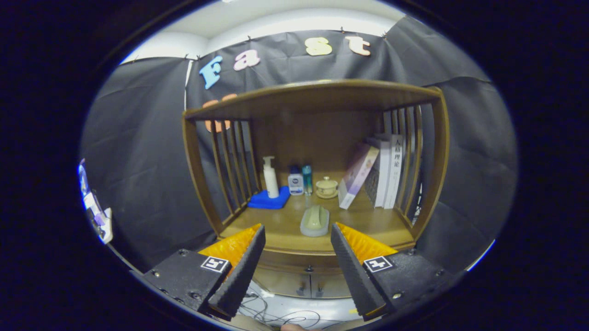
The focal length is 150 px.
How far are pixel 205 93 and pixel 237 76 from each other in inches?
12.64

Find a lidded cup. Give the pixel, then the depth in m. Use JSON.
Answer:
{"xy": [327, 188], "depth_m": 0.524}

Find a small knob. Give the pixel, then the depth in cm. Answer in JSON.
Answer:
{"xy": [309, 268], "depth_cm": 29.1}

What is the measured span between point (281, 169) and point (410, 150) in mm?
495

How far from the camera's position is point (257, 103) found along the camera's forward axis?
0.981 feet

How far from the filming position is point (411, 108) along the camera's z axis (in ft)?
0.977

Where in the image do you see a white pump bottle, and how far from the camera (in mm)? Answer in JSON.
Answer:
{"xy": [270, 177], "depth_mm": 557}

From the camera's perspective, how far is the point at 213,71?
803 millimetres

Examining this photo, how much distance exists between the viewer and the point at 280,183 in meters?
0.650

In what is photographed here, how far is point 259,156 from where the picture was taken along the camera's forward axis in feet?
2.057

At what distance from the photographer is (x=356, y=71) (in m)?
0.689

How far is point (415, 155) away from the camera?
298mm

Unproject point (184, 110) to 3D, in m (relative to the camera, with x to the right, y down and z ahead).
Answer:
(-0.930, -0.528, 0.838)

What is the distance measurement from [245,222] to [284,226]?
0.426 feet

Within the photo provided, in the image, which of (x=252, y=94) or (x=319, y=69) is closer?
(x=252, y=94)

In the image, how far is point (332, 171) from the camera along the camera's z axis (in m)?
0.588

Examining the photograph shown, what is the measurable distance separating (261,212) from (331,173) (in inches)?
12.72

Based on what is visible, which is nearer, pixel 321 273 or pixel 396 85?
pixel 396 85

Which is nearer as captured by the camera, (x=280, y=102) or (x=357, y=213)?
(x=280, y=102)

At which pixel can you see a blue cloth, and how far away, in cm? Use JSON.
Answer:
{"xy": [269, 200], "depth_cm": 53.1}

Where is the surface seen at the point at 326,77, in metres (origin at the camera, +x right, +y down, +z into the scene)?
(0.167, -0.625, 0.735)
